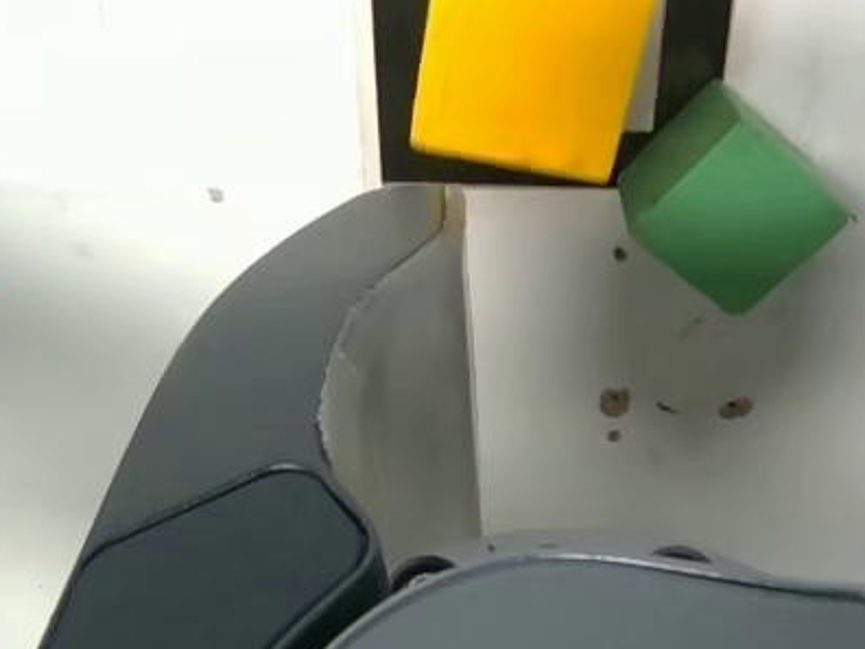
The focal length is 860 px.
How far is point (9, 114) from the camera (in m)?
0.26
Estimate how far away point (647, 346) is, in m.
0.28
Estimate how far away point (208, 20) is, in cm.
24.0
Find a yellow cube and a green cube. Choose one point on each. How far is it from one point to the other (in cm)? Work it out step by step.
Yellow cube: at (534, 46), depth ≈ 15.6 cm
Green cube: at (728, 197), depth ≈ 20.8 cm
Gap in the image plane ≈ 5.7 cm
Depth gap = 20.8 - 15.6 = 5.2 cm
Distance = √(gap in the image plane² + depth gap²) = √(5.7² + 5.2²) = 7.7 cm
